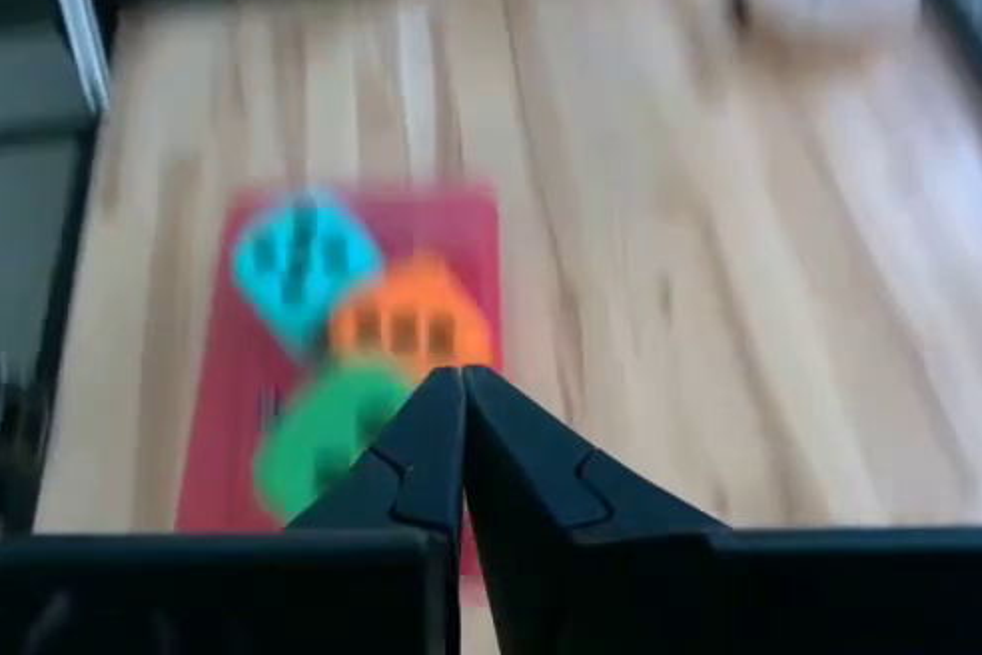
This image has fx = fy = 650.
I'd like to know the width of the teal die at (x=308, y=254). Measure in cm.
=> Somewhere near 8.5 cm.
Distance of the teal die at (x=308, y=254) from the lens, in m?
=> It's about 0.410 m away.
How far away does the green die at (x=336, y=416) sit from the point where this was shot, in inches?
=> It's roughly 11.2 in from the lens.
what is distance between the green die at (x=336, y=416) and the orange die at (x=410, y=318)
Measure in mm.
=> Roughly 110 mm in a straight line.
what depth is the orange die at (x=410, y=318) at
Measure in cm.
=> That's 38.2 cm.
